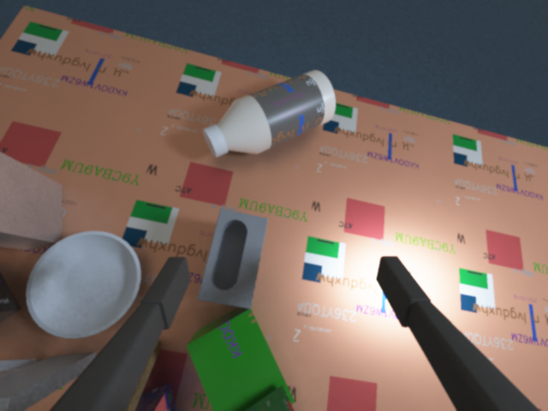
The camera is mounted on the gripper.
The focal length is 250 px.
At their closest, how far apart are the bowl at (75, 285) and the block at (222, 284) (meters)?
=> 0.055 m
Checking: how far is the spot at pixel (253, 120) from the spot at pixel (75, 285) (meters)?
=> 0.218 m
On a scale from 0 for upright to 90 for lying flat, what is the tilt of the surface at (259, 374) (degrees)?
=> 90 degrees
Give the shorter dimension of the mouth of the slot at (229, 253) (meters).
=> 0.020 m
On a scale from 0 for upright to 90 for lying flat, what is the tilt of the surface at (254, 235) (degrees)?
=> 90 degrees
